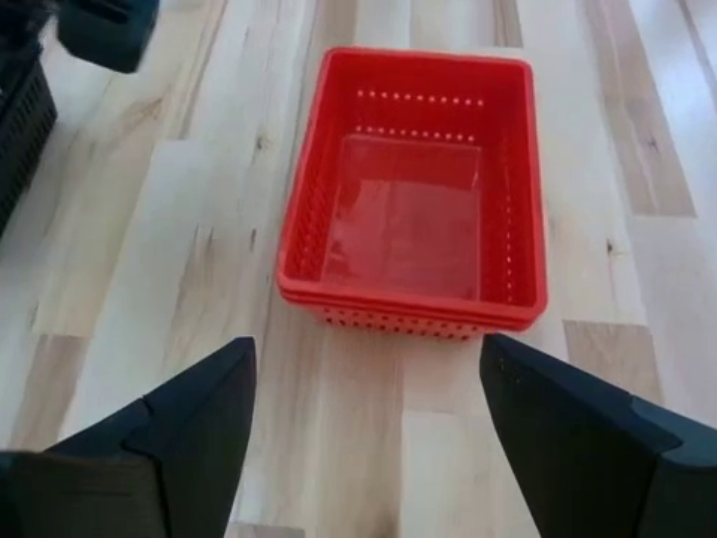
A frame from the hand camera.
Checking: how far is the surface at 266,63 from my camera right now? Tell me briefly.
Looks like 0.374 m.
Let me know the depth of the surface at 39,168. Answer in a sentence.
I'd say 0.321 m.
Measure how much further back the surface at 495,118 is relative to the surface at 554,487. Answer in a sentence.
My estimate is 0.216 m.
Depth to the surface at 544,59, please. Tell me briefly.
0.382 m.
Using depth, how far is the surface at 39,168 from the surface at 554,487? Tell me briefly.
Around 0.366 m, point to point.
